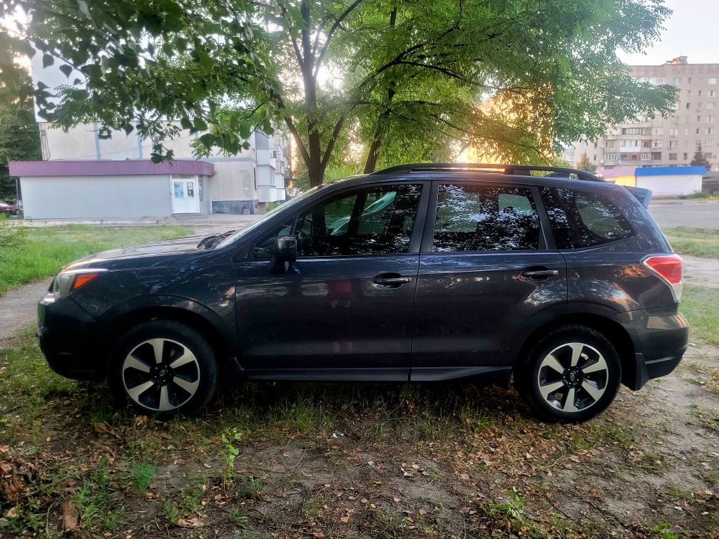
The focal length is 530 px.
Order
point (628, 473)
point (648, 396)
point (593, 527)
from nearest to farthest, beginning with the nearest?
point (593, 527) → point (628, 473) → point (648, 396)

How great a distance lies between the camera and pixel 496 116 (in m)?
8.31

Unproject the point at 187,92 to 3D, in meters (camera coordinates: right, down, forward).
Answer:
(-1.31, -1.35, 4.05)

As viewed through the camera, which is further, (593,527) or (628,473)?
(628,473)

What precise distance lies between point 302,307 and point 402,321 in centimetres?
71

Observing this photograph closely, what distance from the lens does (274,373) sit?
12.5 feet

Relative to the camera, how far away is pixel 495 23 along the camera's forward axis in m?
5.96

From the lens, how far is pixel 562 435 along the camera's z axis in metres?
3.81

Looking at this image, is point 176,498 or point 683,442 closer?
point 176,498

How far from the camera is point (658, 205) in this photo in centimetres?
4369

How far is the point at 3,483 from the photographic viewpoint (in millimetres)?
2842

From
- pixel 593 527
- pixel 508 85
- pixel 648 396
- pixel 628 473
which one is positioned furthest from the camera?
pixel 508 85

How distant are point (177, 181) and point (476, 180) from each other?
34862 millimetres

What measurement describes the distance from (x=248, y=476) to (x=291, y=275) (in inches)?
52.4

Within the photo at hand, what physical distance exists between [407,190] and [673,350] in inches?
89.4

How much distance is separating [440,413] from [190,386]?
1866mm

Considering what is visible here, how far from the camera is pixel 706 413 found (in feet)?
14.0

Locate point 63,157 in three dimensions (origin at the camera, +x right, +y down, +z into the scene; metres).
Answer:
(-20.55, -7.74, 36.91)

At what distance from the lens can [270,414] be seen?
396 centimetres

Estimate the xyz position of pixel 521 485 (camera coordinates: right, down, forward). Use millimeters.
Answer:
(959, 1284, 3158)

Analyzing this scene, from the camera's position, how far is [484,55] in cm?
621

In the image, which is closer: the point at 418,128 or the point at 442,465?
the point at 442,465

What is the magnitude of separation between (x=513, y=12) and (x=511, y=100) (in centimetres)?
158
